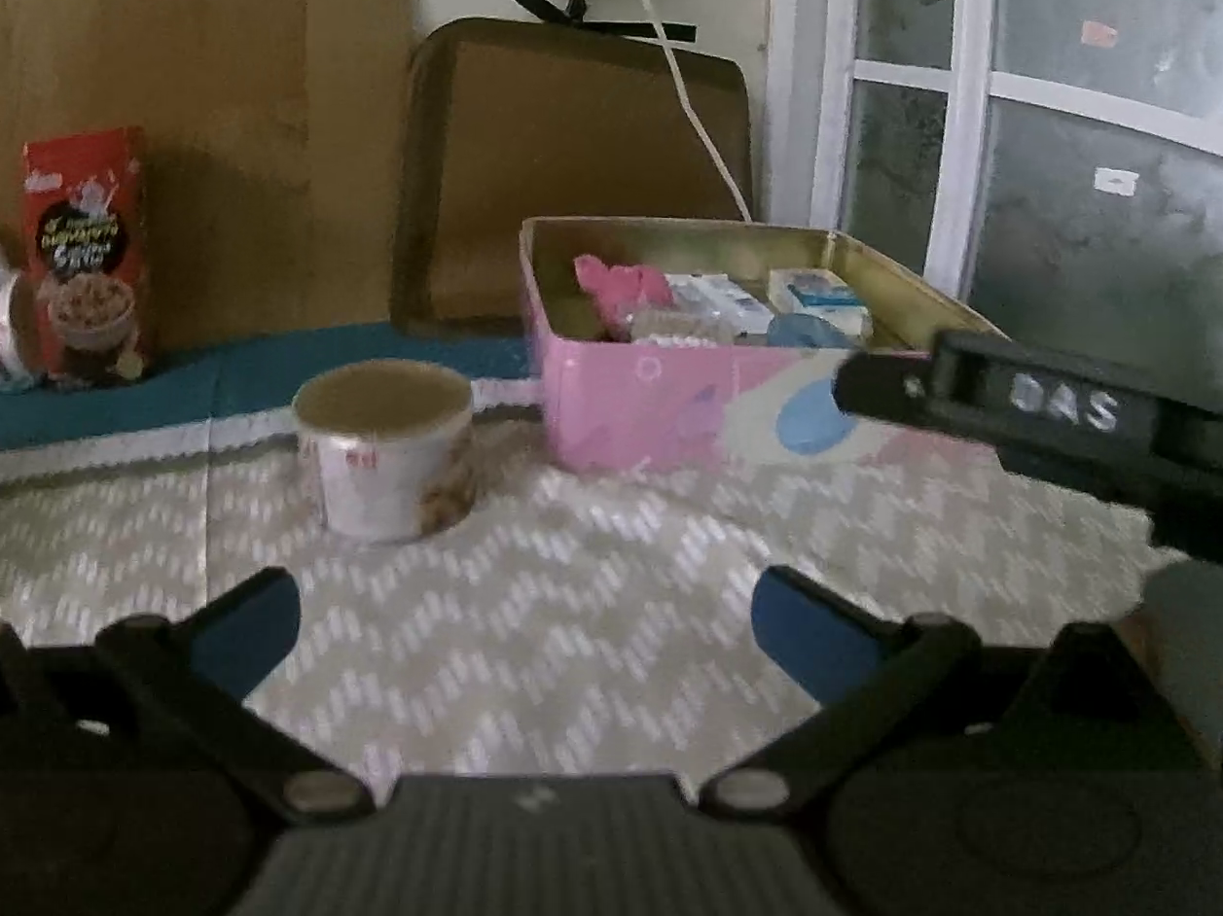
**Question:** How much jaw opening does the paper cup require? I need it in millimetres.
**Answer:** It measures about 71 mm.

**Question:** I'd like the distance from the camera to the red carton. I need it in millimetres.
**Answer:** Somewhere near 426 mm.

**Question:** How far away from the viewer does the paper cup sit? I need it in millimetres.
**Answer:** 293 mm from the camera.

